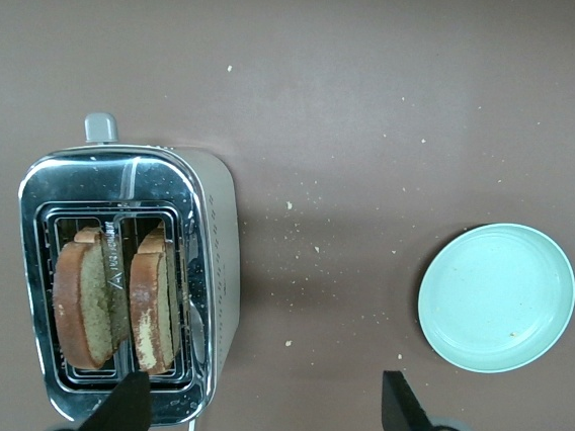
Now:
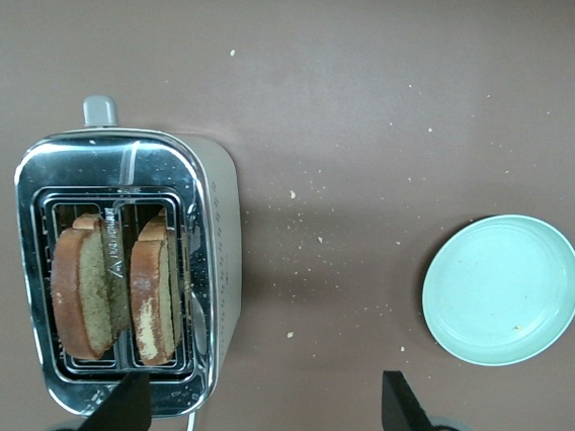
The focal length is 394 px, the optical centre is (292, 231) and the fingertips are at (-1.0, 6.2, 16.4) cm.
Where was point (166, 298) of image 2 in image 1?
[165, 308]
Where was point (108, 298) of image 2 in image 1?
[109, 310]
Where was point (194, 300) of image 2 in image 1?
[193, 311]
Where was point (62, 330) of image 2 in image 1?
[63, 341]
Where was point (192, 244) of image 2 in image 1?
[190, 256]
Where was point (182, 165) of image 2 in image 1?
[180, 180]
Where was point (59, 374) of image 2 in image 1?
[60, 384]
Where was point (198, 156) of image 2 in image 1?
[196, 170]
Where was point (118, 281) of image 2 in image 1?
[119, 293]
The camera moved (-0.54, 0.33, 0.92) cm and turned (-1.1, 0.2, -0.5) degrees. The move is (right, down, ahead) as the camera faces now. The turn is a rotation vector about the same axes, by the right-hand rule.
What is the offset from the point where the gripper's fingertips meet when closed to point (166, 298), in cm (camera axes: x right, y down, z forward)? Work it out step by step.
Same point in image 1: (165, 308)
Lens distortion: small
Corrected for the turn = (165, 308) rotated by (1.1, -0.2, 0.5) degrees = (163, 299)
Disparity in x = 163 - 166 = -3 px, too small to triangulate
Depth ≈ 29.1 cm
Right of the camera = (x - centre x) * depth / focal length = (166 - 292) * 29.1 / 394 = -9.3 cm
Down from the camera = (y - centre y) * depth / focal length = (298 - 231) * 29.1 / 394 = 4.9 cm
From the fingertips = (right, down, depth) - fingertips = (-9.3, 4.9, 29.1) - (-1.0, 6.2, 16.4) = (-8.3, -1.3, 12.7) cm
Would the fingertips close on that exact spot? no
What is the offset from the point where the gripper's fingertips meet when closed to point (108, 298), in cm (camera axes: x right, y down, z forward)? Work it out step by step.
Same point in image 1: (109, 310)
Lens distortion: small
Corrected for the turn = (109, 310) rotated by (1.1, -0.2, 0.5) degrees = (107, 301)
Disparity in y = 301 - 298 = 3 px, too small to triangulate
Depth ≈ 31.5 cm
Right of the camera ≈ -14.9 cm
Down from the camera ≈ 5.5 cm
From the fingertips = (right, down, depth) - fingertips = (-14.9, 5.5, 31.5) - (-1.0, 6.2, 16.4) = (-13.9, -0.7, 15.1) cm
Would the fingertips close on that exact spot? no
